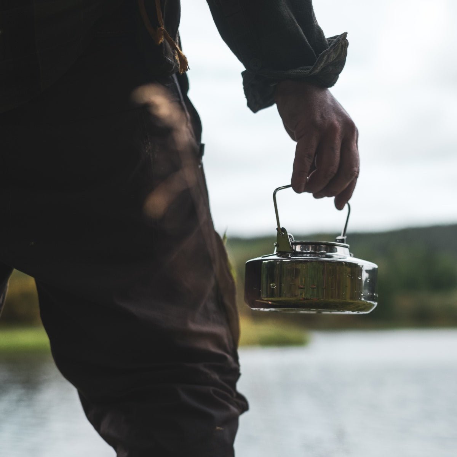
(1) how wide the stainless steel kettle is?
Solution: 14.8 cm.
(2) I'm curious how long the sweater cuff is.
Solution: 13.1 cm.
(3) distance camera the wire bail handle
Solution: 106.1 cm.
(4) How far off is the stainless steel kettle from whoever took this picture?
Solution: 102.0 cm.
